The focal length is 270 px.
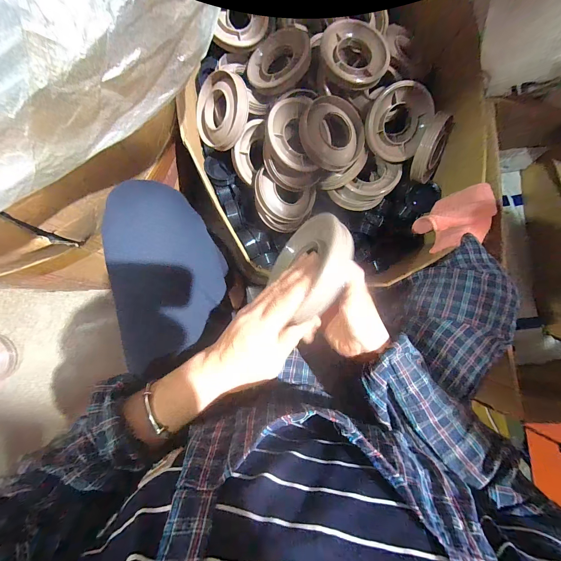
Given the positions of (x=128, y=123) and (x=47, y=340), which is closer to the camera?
(x=128, y=123)

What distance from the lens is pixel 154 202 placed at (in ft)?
1.039

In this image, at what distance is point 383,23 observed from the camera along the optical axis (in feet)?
1.854

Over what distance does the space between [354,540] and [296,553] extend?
3.7 cm

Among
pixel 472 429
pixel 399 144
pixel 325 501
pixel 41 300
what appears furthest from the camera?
pixel 41 300

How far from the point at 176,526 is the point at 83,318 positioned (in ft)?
2.448

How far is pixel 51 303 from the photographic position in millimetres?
720

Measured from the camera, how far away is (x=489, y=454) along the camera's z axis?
26.8 cm

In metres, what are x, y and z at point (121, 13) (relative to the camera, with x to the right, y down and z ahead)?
(-0.104, -0.174, 0.176)

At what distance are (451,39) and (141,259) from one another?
2.326 ft

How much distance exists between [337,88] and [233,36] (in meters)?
0.227

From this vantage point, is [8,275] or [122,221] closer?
[122,221]

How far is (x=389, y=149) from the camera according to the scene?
51.6 centimetres

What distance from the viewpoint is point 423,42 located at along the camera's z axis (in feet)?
1.910

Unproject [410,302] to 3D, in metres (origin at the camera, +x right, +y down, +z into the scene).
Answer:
(0.203, 0.035, 0.422)

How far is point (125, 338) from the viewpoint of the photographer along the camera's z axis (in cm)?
33.9

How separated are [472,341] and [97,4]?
1.626 ft

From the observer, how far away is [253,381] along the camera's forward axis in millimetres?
267

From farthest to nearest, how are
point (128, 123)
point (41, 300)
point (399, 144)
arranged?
point (41, 300), point (399, 144), point (128, 123)

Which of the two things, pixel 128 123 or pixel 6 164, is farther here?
pixel 128 123

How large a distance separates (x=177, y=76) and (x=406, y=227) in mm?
517

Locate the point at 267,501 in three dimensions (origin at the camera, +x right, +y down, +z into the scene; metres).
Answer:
(-0.008, 0.145, 0.178)

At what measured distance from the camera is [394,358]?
0.957 ft
